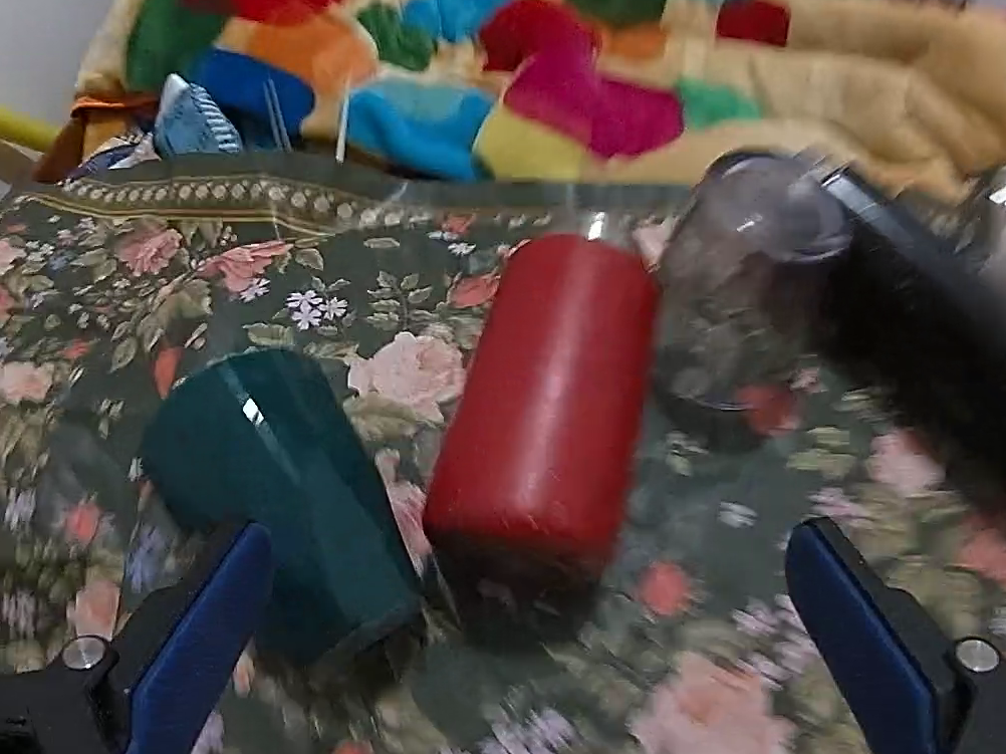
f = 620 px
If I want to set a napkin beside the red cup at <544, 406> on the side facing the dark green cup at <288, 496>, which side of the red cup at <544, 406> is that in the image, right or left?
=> Left
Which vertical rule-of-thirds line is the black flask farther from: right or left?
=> Left
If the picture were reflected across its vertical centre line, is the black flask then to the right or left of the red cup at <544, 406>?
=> Left
